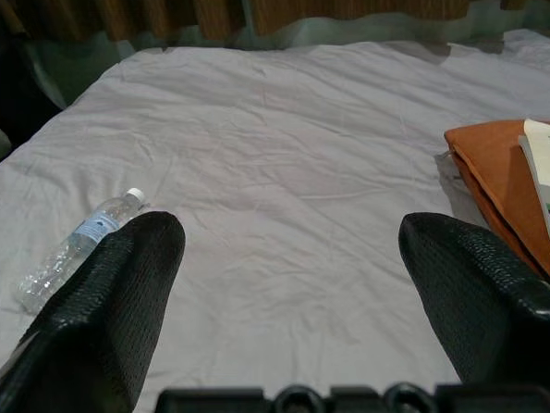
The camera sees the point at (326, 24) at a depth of 0.97 m.
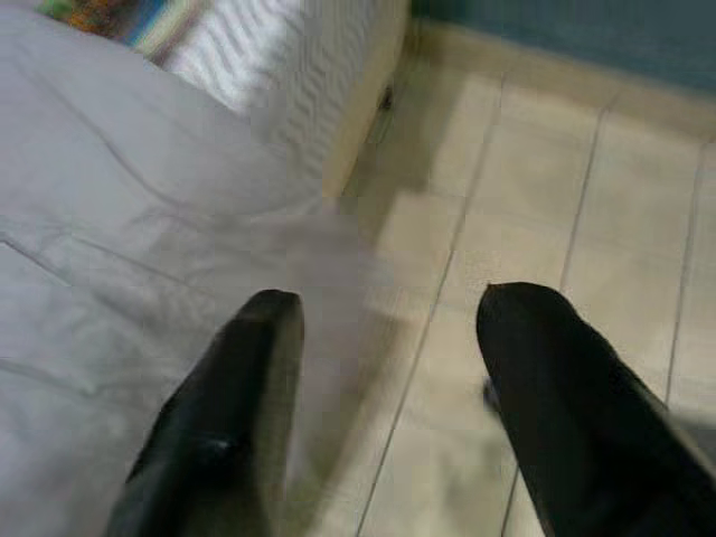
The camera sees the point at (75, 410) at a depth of 0.26 m.
